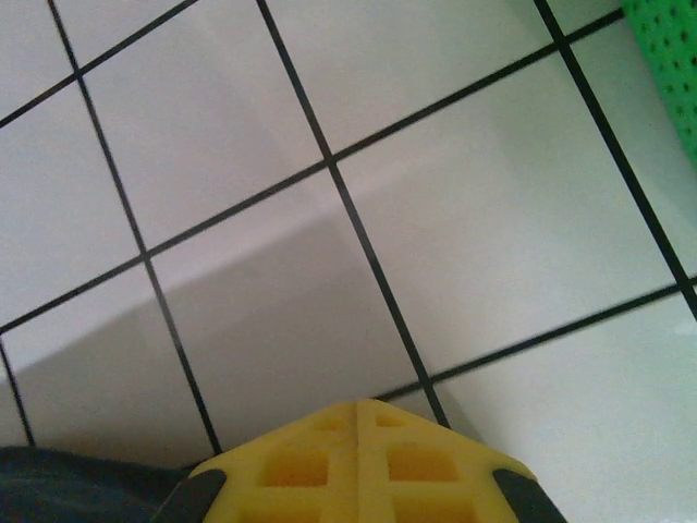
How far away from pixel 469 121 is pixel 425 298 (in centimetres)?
7.2

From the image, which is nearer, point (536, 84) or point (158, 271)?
point (536, 84)

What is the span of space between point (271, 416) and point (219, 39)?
0.565 feet

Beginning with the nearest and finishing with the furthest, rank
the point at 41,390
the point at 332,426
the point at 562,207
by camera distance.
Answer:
the point at 332,426, the point at 562,207, the point at 41,390

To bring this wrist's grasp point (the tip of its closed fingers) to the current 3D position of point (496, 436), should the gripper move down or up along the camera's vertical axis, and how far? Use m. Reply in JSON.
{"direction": "down", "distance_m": 0.032}

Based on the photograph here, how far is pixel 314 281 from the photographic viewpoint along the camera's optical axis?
0.605ft

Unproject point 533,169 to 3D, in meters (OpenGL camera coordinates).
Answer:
(0.071, 0.037, -0.165)

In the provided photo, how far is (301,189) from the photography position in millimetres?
186

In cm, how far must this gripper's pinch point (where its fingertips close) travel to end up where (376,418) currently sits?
1.4

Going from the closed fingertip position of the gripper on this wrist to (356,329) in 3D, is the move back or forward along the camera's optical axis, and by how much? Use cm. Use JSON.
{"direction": "forward", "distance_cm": 8.7}

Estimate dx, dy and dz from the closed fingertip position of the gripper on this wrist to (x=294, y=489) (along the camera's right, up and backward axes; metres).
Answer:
(-0.009, 0.004, 0.035)

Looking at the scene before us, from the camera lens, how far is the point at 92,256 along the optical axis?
0.692ft

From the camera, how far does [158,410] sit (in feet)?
0.66

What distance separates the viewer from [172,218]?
0.20 metres

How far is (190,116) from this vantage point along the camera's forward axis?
19.9 cm

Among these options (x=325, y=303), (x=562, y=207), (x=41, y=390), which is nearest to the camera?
(x=562, y=207)

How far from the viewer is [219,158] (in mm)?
195

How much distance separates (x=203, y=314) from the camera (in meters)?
0.20

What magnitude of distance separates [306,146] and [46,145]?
14.1 centimetres

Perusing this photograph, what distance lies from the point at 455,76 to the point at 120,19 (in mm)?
166

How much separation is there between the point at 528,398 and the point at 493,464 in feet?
0.37

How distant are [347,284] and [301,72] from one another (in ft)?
0.31

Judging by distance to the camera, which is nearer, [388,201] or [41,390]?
[388,201]

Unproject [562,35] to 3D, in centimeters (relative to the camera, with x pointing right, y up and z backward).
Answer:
(8.2, 8.8, -16.2)

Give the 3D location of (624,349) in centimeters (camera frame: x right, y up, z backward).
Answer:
(10.2, -3.1, -15.7)

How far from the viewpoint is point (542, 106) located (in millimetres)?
164
